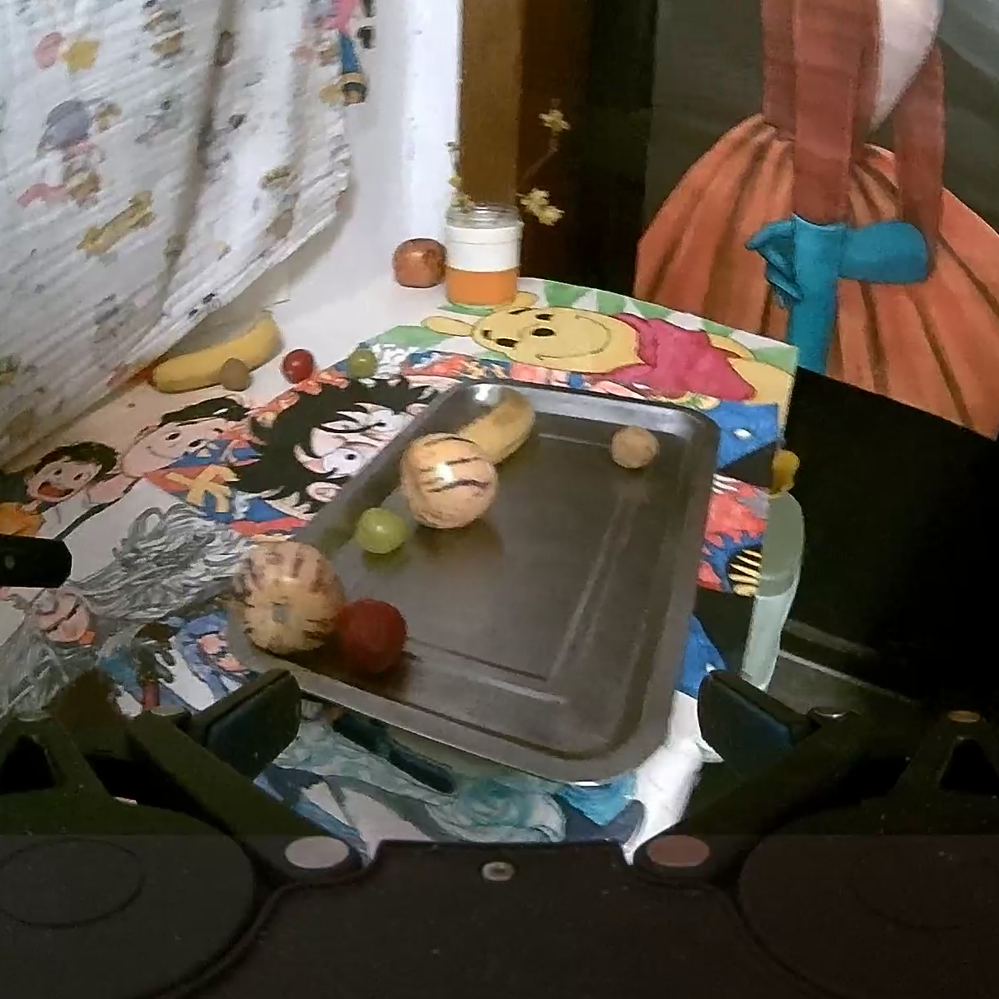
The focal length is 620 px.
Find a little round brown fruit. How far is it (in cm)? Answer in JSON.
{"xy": [631, 447], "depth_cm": 37.1}
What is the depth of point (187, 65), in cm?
33.2
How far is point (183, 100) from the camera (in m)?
0.347
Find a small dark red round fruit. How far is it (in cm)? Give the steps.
Location: (370, 629)
Edge pixels: (371, 599), (371, 676)
Span in the image = 676 - 599 = 77 px
Actual span ≈ 3.3 cm
Distance = focal length × actual span / span in the image = 620 × 3.3 / 77 = 26.6 cm
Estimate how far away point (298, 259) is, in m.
0.575
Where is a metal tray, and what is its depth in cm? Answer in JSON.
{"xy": [548, 614], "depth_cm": 29.1}
